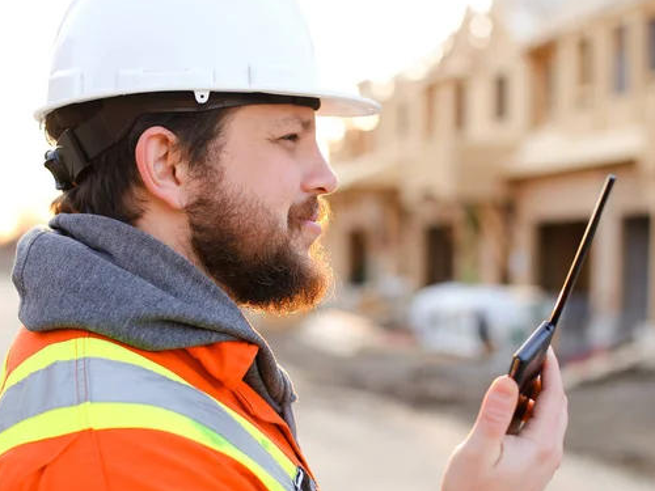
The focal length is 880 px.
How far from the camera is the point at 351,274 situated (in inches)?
1253

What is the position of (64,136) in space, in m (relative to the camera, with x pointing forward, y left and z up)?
(1.89, 0.57, 0.23)

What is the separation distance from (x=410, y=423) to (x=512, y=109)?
11395 mm

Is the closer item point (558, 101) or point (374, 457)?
point (374, 457)

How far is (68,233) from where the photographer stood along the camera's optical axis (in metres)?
1.76

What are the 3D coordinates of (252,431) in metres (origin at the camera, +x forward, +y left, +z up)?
(1.62, 0.14, -0.34)

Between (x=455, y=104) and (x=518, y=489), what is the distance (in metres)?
22.9

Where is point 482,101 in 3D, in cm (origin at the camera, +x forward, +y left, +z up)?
(2232, -393, 365)

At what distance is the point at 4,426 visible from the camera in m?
1.48

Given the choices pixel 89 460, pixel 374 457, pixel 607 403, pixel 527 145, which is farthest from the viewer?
pixel 527 145

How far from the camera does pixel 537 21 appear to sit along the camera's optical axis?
2163 cm

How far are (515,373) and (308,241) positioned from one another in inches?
21.9

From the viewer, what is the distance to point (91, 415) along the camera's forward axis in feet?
4.57

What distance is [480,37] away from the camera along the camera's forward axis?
897 inches

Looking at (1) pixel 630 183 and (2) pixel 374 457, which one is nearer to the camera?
(2) pixel 374 457

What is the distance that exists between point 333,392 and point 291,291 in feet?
40.0

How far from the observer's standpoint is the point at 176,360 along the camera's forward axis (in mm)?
1597

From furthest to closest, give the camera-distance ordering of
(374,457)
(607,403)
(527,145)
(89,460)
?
(527,145) > (607,403) > (374,457) > (89,460)

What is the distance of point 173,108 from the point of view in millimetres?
1815

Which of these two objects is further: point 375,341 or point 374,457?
point 375,341

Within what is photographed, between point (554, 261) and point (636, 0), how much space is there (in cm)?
651

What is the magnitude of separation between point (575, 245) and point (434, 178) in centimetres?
360

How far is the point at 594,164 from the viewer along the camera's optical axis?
56.0 feet
